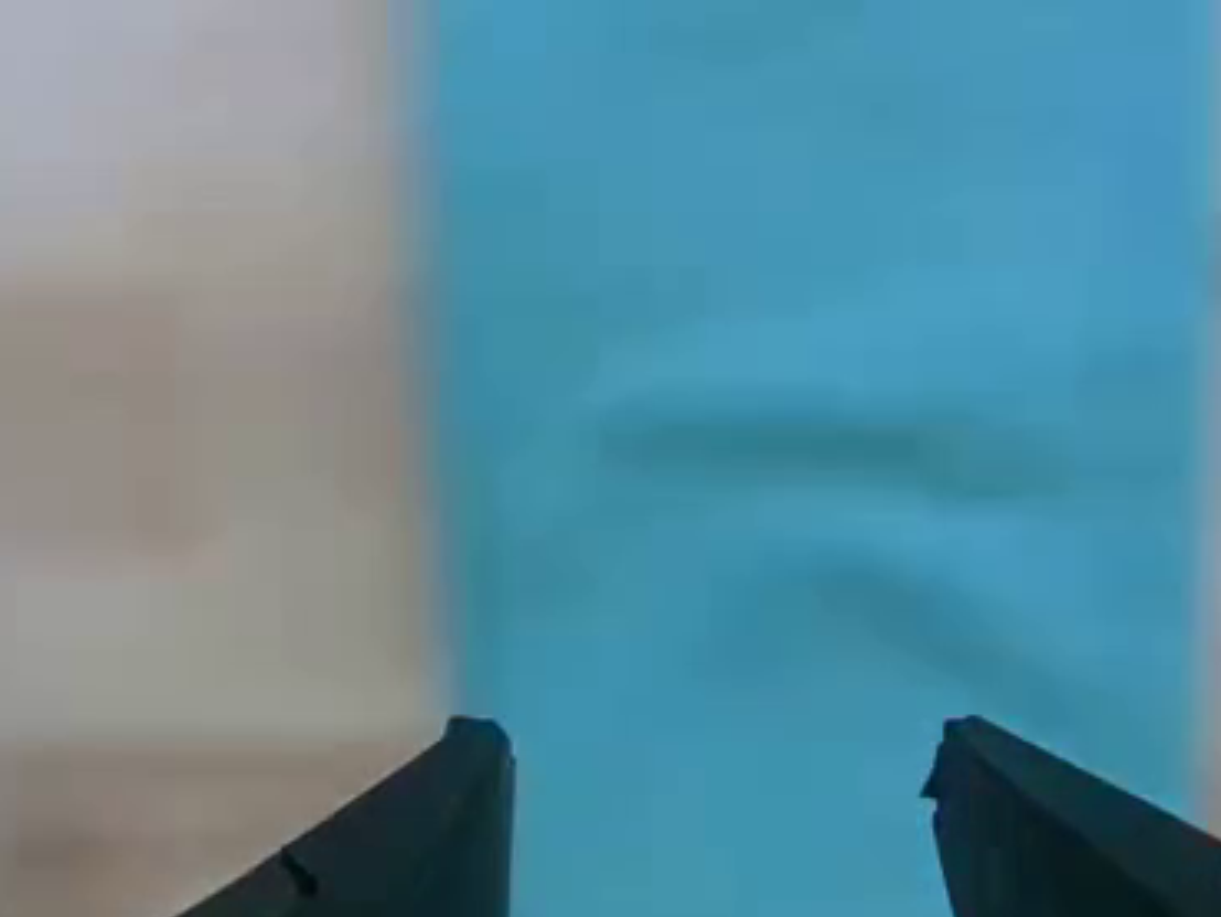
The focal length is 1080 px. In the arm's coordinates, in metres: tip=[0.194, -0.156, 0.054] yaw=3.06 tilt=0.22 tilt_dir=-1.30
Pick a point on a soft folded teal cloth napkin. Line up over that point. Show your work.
Soft folded teal cloth napkin: at (818, 498)
Where the gripper would land: (746, 655)
Offset right in the picture ≈ 0.011 m
Offset up in the picture ≈ 0.024 m
Picture right, in the arm's axes = (cos(yaw), sin(yaw)) = (cos(3.06), sin(3.06)) = (-0.997, 0.082)
Picture up, in the arm's axes = (-sin(yaw), cos(yaw)) = (-0.082, -0.997)
Move = offset right × picture right + offset up × picture up = 0.011 × (-0.997, 0.082) + 0.024 × (-0.082, -0.997) = (-0.013, -0.023) m
New position = tip + move = (0.194, -0.156) + (-0.013, -0.023) = (0.181, -0.179) m
Length of the move = √((-0.013)² + (-0.023)²) = 0.026 m
Lined up already (within 0.02 m)? 0.026 ≥ 0.02, so no
